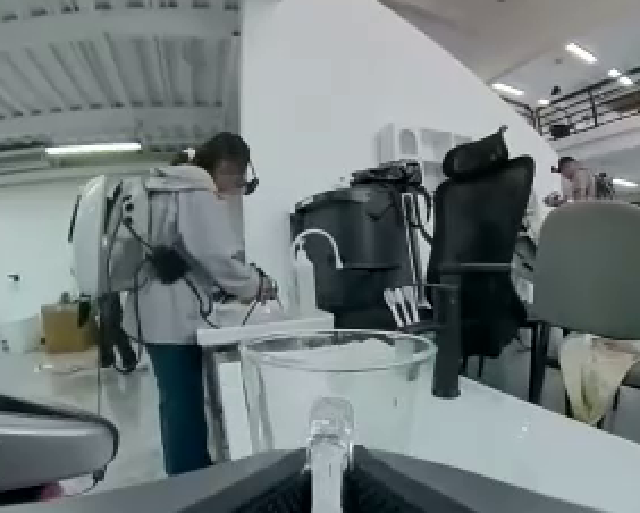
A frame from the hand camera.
Give the pixel coordinates of the cup.
(337, 380)
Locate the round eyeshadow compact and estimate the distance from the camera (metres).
not in frame
